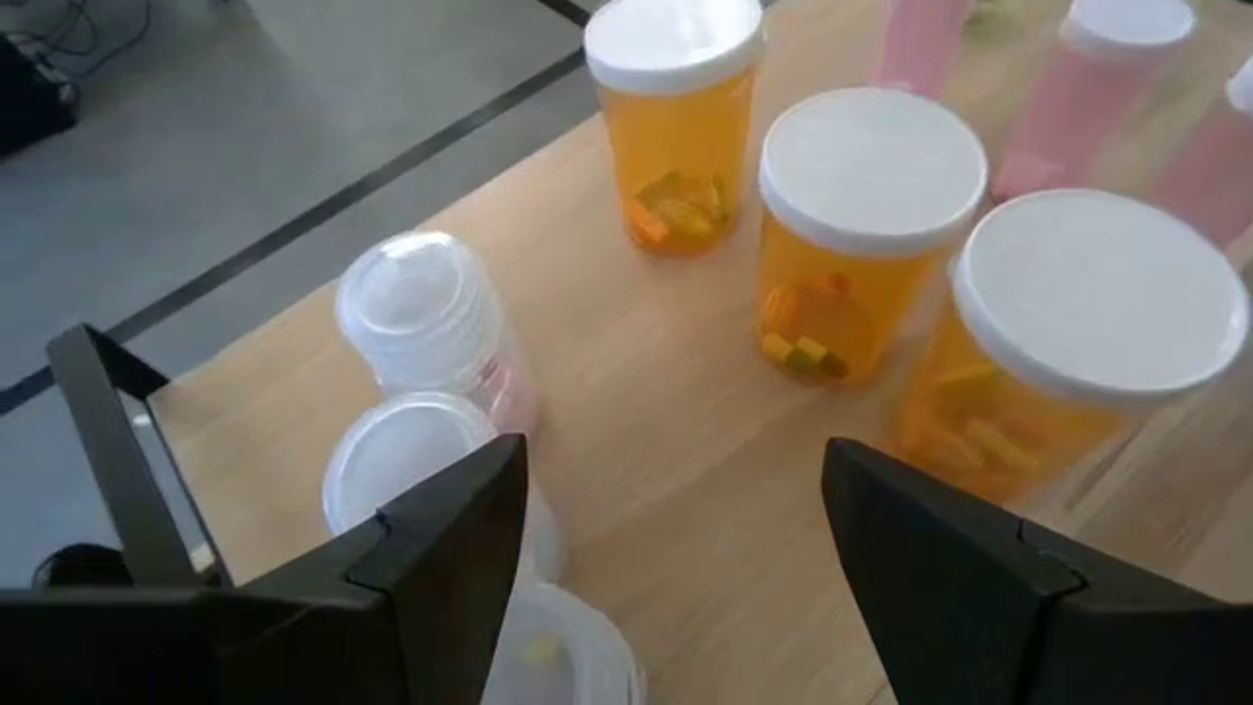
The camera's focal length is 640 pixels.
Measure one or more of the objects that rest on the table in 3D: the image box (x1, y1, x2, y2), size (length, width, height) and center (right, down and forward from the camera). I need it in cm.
- clear plastic container: [758, 88, 989, 384], [4.3, 4.1, 6.8], [5.3, -2.2, 15.8] cm

